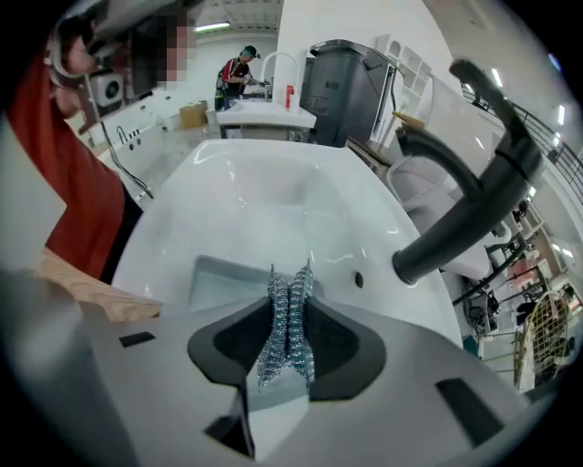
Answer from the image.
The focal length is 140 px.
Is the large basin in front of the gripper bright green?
No, the large basin is white.
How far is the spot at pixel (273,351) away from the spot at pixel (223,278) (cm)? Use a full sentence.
Taking depth into account, the spot at pixel (273,351) and the spot at pixel (223,278) are 11.8 centimeters apart.
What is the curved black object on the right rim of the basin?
A faucet
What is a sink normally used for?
It is normally used for holding and draining water when washing things.
